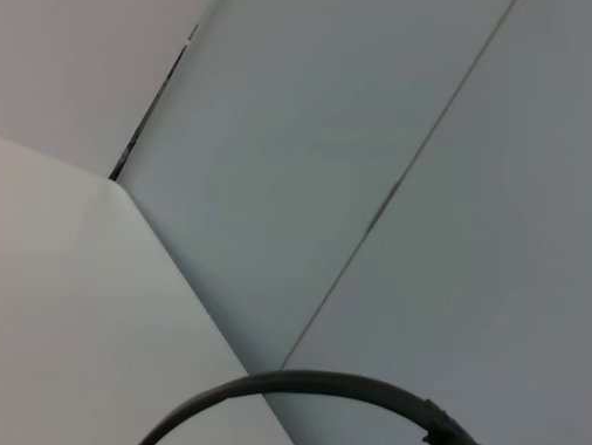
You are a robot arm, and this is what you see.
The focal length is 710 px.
(1) Pixel (479,319) from pixel (528,247), distance?
(A) 10.3 centimeters (B) 19.1 centimeters (C) 3.0 centimeters (D) 5.5 centimeters
Solution: D
(2) What depth does the camera see pixel (479,319) at?
(A) 23.6 centimeters (B) 86.1 centimeters (C) 45.0 centimeters (D) 12.3 centimeters
Solution: C
(3) Judging from the image, how far is pixel (469,296) from pixel (318,104)?
(A) 43.7 centimeters (B) 24.9 centimeters
Solution: B
